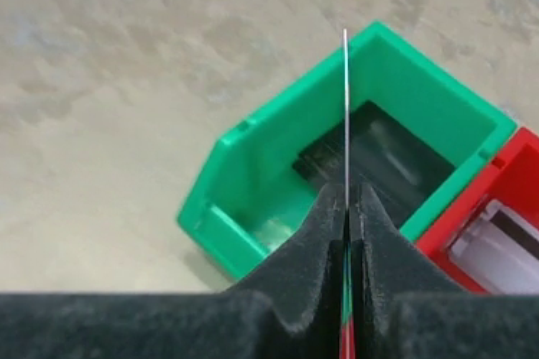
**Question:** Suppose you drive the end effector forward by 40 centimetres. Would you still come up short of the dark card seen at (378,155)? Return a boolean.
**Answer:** False

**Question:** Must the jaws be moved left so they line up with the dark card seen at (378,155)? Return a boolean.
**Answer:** False

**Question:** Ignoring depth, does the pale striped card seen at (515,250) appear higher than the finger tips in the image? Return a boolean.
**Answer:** False

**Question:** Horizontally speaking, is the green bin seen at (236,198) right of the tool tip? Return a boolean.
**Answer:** False

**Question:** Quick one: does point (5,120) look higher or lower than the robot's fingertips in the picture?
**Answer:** Higher

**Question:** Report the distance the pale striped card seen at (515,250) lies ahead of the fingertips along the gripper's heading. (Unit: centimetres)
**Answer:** Approximately 9.7 centimetres

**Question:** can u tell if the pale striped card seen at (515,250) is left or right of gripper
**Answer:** Right

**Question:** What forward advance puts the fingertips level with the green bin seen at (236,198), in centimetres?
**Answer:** Approximately 11.6 centimetres

